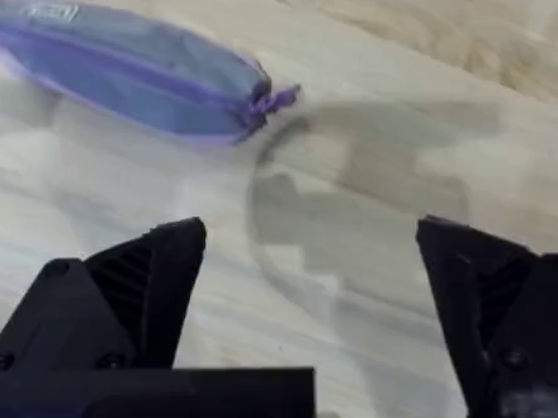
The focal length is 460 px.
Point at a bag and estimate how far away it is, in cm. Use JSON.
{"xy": [119, 61], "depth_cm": 32.4}
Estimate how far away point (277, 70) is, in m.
0.409
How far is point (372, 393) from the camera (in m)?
0.454
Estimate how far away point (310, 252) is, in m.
0.433
